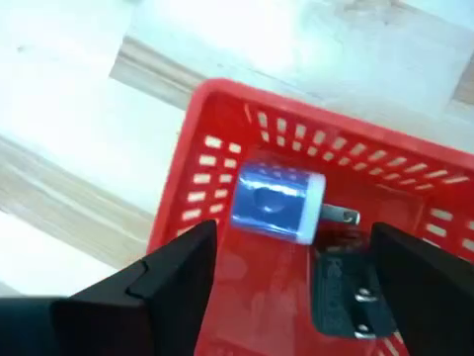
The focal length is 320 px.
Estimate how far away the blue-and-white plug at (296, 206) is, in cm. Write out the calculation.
Real size ≈ 2.6 cm
Edge pixels: (289, 240), (304, 171)
Apparent size = sqrt((304 - 289)^2 + (240 - 171)^2) = 71 px
Depth = focal length * real size / apparent size = 320 * 2.6 / 71 = 11.7 cm
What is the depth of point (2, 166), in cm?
17.0
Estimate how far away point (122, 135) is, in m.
0.162
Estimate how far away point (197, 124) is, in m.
0.091
